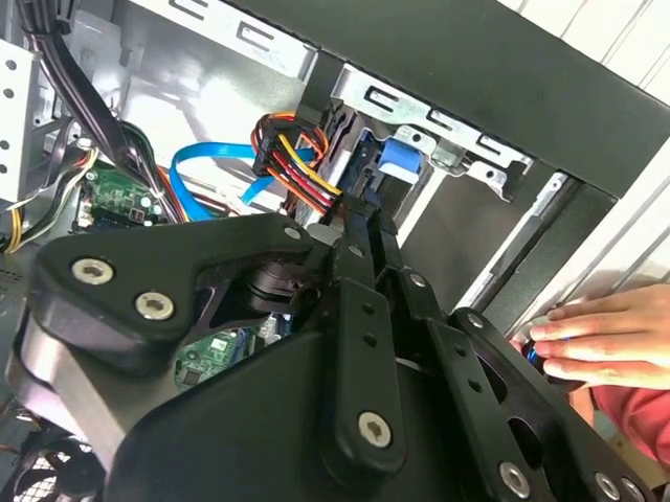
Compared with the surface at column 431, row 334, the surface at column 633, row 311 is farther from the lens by 10.7 inches.
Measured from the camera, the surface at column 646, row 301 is 14.9 inches away.
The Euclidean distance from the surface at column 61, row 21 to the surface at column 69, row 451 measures 13.8 inches.
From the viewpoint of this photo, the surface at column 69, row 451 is 14.0 inches away.
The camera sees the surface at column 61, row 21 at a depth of 6.5 inches.
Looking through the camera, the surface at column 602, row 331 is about 14.6 inches away.
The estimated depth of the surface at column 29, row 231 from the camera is 12.6 inches.
